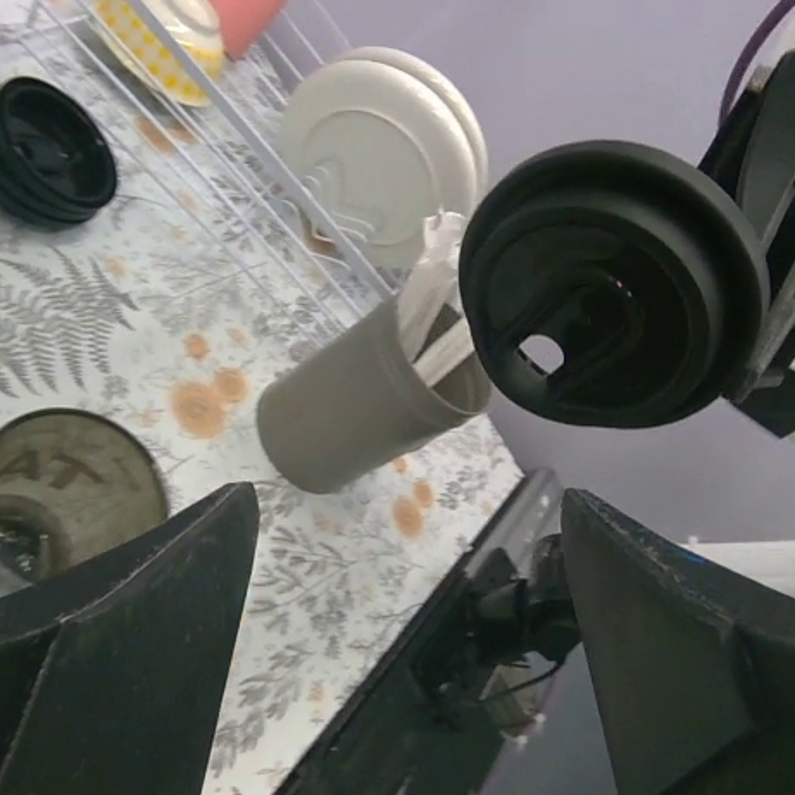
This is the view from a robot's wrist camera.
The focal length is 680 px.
<question>To centre the cup, which direction would be counterproductive to pan, right or left?</question>
<answer>right</answer>
<question>If I widen the canvas only on the side where the cup lies relative to the gripper, do I extend the right or left edge?</question>
<answer>left</answer>
